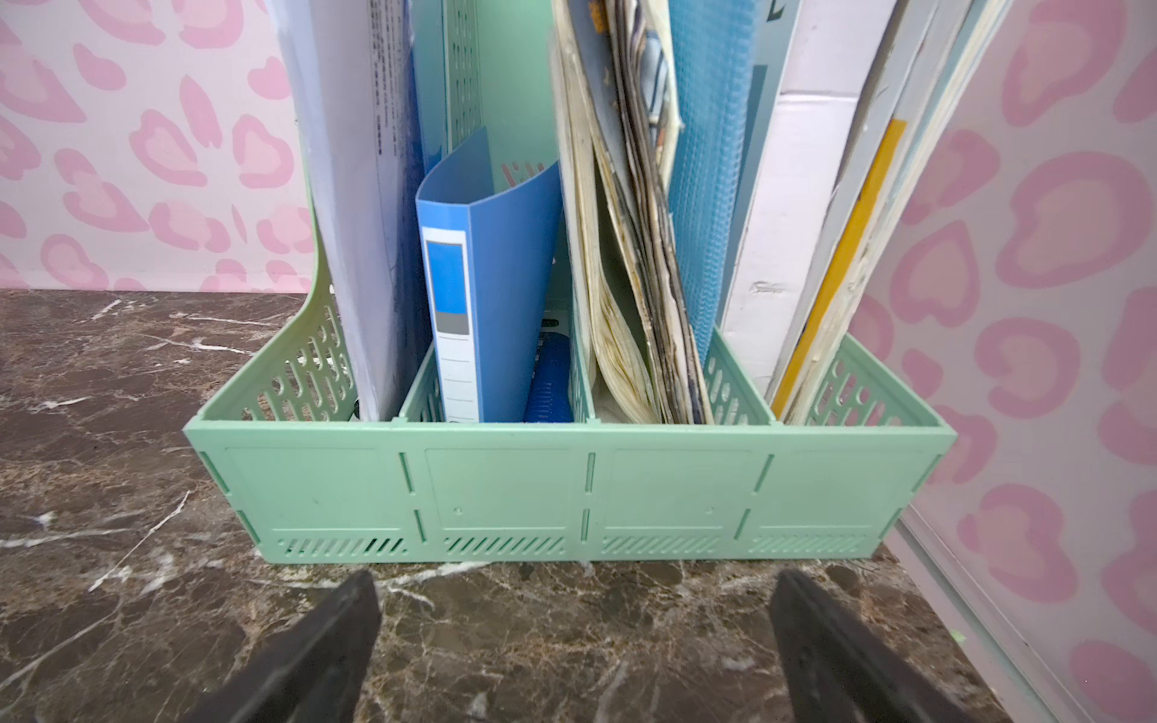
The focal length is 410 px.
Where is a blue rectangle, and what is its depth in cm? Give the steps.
Location: (448, 267)
Edge pixels: (444, 243), (452, 313)
Size in pixels = √((452 - 444)² + (313 - 243)²) = 70 px
Physical size ≈ 2.5 cm
Distance from the camera = focal length · physical size / size in pixels = 410 · 2.5 / 70 = 14.6 cm
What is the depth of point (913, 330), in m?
0.32
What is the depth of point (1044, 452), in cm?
24.3
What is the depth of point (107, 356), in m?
0.33
